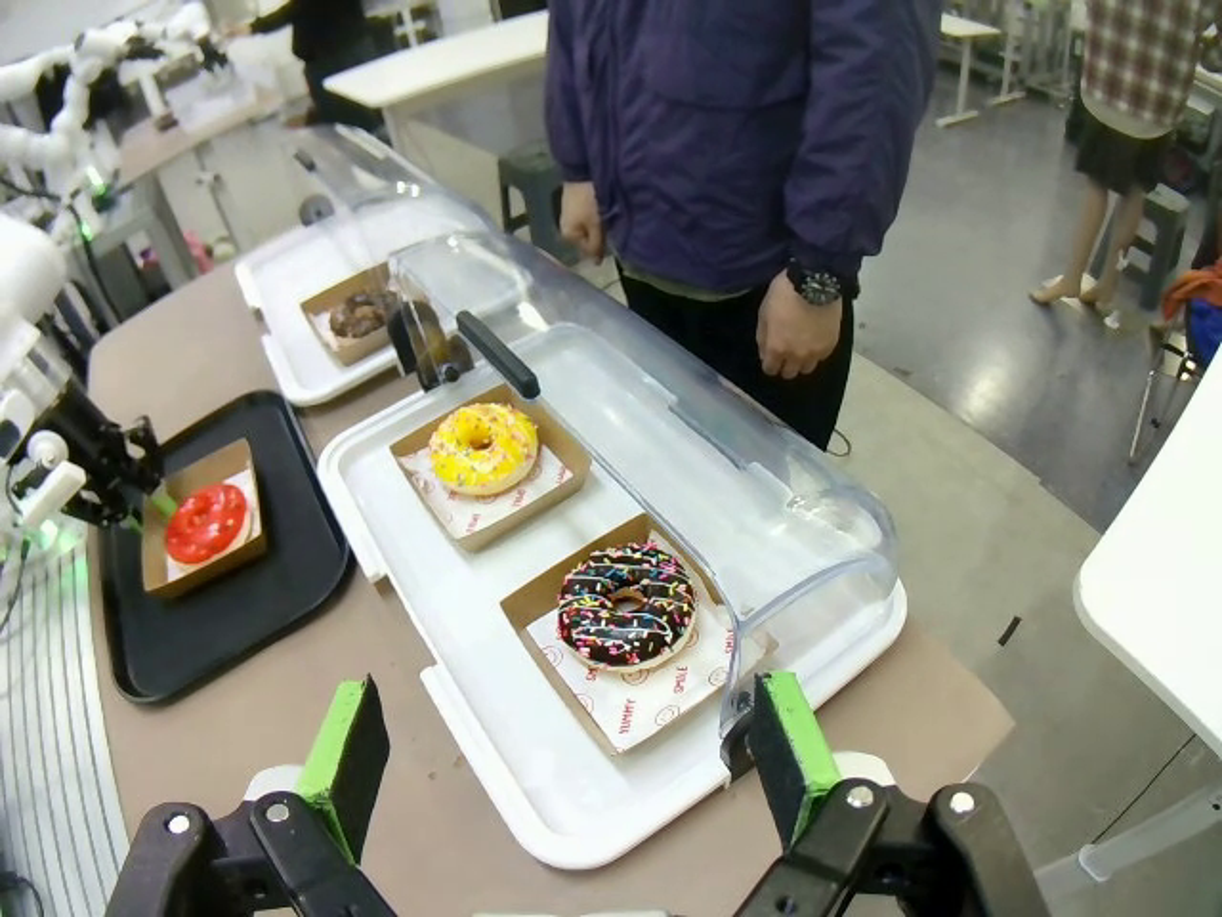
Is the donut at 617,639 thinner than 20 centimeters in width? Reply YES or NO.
YES.

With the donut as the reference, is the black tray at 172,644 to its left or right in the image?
Left.

